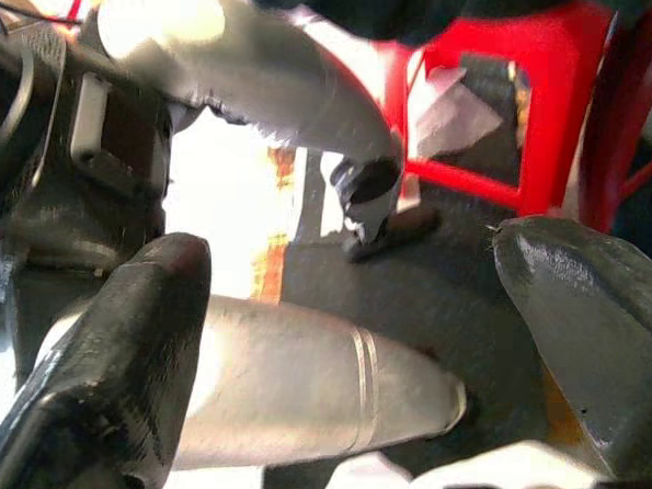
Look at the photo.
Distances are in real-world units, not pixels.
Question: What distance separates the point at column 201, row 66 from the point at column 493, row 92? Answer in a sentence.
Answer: A string stretched from the point at column 201, row 66 to the point at column 493, row 92 would measure 684 millimeters.

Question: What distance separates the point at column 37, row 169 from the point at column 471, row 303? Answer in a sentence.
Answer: The point at column 37, row 169 and the point at column 471, row 303 sit about 622 millimeters from each other.

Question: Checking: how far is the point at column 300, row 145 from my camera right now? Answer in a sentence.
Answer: Looking through the camera, the point at column 300, row 145 is about 399 millimeters away.

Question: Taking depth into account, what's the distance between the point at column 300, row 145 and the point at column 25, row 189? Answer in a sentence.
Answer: Taking depth into account, the point at column 300, row 145 and the point at column 25, row 189 are 262 millimeters apart.

